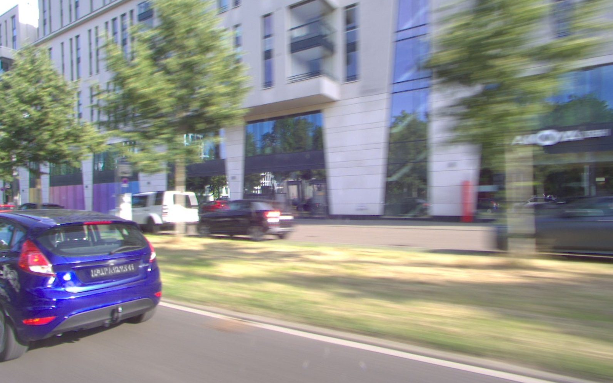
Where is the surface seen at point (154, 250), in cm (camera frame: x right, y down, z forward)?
(-165, 62, 409)

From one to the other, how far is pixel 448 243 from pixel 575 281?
657cm

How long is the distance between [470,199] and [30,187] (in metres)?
51.7

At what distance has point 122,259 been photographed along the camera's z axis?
147 inches

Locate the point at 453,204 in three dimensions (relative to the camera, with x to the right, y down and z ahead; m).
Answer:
(7.91, 0.69, 20.24)

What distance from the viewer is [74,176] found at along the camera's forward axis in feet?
138

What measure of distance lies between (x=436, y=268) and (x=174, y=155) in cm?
950

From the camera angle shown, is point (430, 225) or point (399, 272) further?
point (430, 225)

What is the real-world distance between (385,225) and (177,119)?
11.4 meters

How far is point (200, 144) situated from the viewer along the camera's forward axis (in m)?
12.7

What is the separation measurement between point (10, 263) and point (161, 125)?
30.2 feet

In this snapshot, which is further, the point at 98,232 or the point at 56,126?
the point at 56,126

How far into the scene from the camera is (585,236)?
8.17 m

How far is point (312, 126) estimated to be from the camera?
25269 mm

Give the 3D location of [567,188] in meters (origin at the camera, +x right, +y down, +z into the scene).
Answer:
(12.25, -0.13, 17.70)

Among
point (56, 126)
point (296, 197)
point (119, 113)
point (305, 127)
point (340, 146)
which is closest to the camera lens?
point (119, 113)

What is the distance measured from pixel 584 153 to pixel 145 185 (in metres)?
32.8

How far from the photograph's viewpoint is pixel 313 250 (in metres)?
10.1

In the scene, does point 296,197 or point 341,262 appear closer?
point 341,262

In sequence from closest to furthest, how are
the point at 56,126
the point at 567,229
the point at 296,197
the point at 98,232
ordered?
the point at 98,232, the point at 567,229, the point at 56,126, the point at 296,197

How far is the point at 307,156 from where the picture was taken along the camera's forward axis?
25.4 metres

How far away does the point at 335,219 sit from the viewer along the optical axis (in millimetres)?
24056

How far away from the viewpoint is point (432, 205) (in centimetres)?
2081
